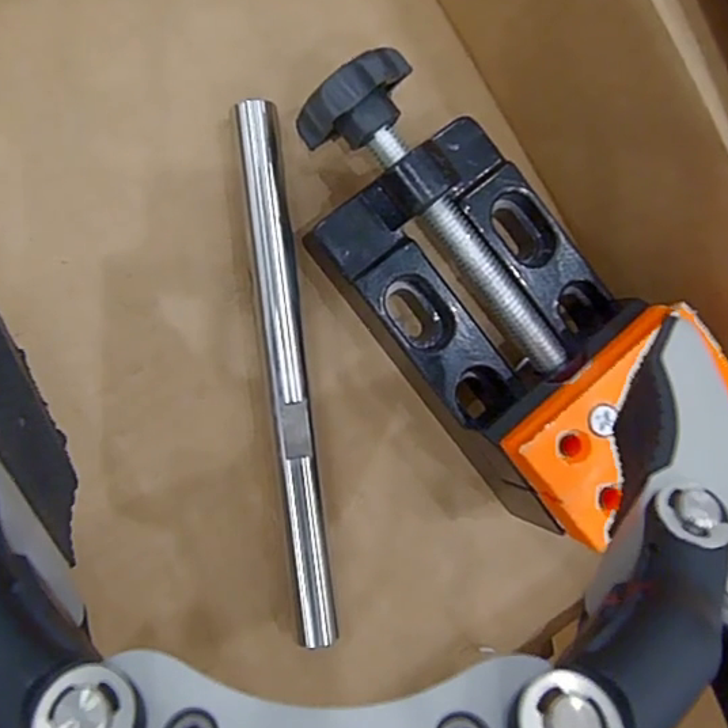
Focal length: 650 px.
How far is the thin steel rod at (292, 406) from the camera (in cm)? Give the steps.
Actual size ≈ 15.2 cm
Edge pixels: (254, 100), (322, 648)
Size in the image = √((322 - 254)² + (648 - 100)²) = 552 px
Depth = focal length × actual size / size in the image = 650 × 15.2 / 552 = 17.9 cm
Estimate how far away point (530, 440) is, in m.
0.149
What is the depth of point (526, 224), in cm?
18.0
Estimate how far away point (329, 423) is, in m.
0.190
